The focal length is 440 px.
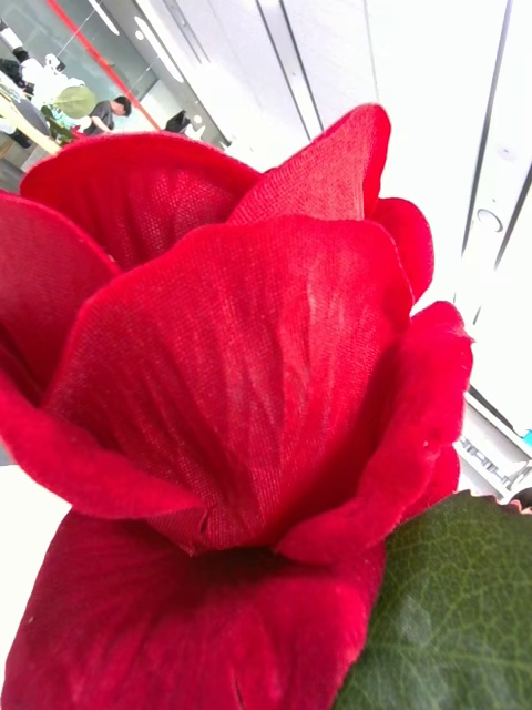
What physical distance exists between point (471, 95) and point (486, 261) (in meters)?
1.625

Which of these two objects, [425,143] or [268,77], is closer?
[425,143]

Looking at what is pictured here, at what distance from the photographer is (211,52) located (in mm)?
4588

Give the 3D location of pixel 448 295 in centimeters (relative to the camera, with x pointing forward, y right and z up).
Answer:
(491.9, 209.6, 67.7)

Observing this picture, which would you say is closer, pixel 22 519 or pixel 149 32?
pixel 22 519

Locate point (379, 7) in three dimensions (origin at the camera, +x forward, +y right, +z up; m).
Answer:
(2.511, 0.678, 2.036)

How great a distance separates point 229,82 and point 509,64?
3.484 meters

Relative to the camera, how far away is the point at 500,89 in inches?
91.52

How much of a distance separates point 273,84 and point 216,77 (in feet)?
3.821

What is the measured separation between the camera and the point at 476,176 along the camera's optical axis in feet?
9.898

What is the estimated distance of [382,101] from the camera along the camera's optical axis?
315.1 centimetres

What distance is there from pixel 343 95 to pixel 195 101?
9.921ft

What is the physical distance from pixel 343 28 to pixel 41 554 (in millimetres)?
3460

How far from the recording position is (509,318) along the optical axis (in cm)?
425.2

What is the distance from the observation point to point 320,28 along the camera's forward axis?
3025 mm

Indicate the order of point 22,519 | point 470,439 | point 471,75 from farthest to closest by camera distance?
point 470,439 → point 471,75 → point 22,519

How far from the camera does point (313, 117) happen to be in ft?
13.425

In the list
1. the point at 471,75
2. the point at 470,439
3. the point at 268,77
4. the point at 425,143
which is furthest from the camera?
the point at 470,439

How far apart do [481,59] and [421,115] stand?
0.687 meters

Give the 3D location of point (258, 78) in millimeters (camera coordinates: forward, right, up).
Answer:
(4243, -47, 2730)

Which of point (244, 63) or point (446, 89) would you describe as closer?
point (446, 89)

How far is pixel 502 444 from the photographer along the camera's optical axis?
4794mm

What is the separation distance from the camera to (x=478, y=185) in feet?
10.104
